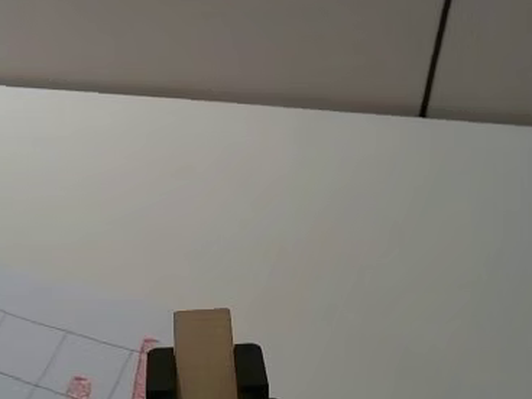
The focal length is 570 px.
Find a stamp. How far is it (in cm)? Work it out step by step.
Position in the image: (206, 392)
Edge pixels: (178, 396), (237, 392)
Apparent size = √((237 - 178)² + (396 - 392)²) = 59 px
Real size ≈ 1.7 cm
Distance from the camera = focal length · real size / apparent size = 570 · 1.7 / 59 = 16.4 cm
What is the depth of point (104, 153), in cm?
39.2
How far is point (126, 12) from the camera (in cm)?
39.9
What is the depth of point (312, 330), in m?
0.293
